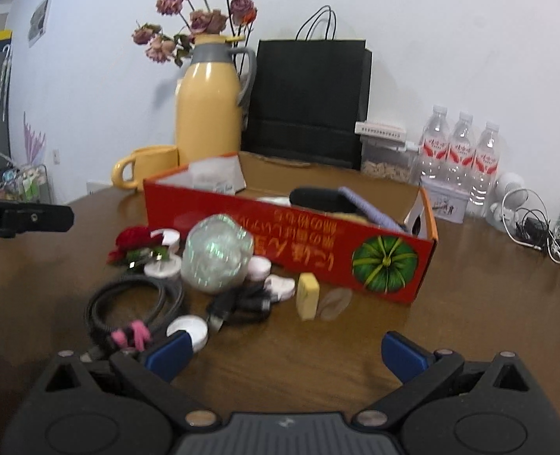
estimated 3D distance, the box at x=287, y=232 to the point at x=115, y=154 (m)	1.07
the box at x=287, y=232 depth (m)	0.27
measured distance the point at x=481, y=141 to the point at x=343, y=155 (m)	0.32
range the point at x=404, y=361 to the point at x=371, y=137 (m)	0.48
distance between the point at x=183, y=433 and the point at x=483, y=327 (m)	0.28
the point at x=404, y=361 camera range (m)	0.10
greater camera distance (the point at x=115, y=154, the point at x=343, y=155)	point at x=115, y=154
